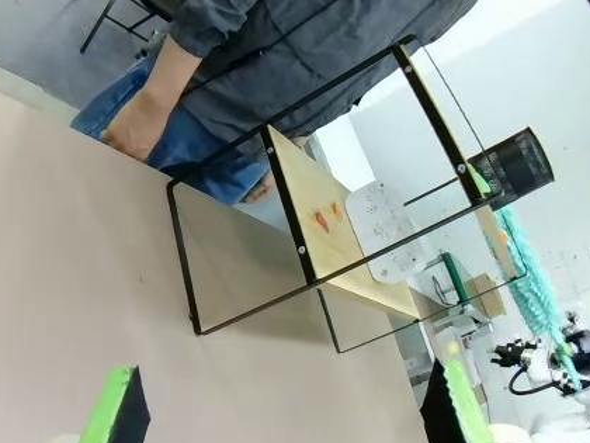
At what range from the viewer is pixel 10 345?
33.8 cm

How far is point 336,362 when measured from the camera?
2.856ft

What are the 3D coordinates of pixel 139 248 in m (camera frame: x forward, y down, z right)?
(0.540, 0.029, -0.170)

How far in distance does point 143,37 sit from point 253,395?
215.3 centimetres

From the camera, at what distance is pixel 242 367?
0.609 metres

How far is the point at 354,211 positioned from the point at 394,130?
2.168 metres

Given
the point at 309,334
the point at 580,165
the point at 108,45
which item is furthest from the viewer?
the point at 580,165

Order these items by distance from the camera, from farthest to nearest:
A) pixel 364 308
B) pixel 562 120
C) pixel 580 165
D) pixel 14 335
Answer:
pixel 580 165, pixel 562 120, pixel 364 308, pixel 14 335

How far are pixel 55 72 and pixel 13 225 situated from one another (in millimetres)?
1497

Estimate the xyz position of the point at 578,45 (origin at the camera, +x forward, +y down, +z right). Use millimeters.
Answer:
(2284, -914, 1508)

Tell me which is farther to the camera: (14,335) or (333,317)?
(333,317)

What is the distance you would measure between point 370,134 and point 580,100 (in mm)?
1337

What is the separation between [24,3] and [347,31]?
5.206ft

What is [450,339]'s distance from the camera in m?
2.186

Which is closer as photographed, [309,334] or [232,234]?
[232,234]

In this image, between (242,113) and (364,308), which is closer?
(242,113)

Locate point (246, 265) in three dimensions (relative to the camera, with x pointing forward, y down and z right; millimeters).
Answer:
(740, 64, -70)

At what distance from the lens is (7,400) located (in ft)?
1.026

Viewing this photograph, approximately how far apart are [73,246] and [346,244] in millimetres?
326

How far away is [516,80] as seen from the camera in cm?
247.6

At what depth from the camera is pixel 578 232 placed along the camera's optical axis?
301.6 cm

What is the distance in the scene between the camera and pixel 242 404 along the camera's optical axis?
0.572 meters

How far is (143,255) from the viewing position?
0.542m
